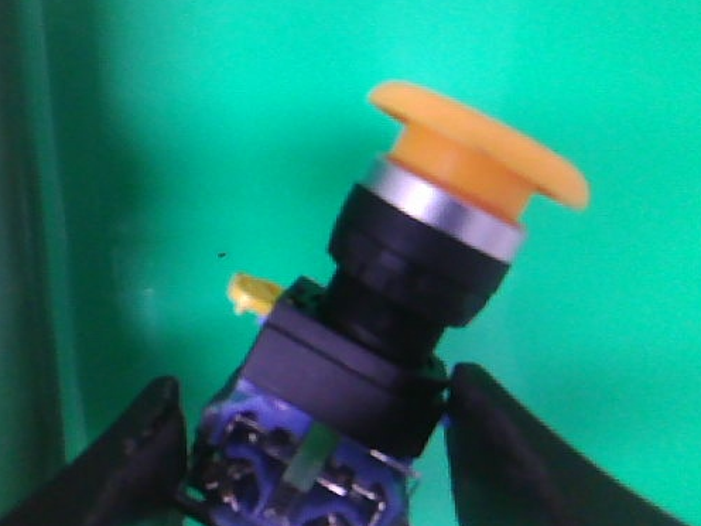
Question: What is the fingertip distance to the yellow-capped push button at (469, 153)? No need to be exact.
Answer: I estimate 0.05 m.

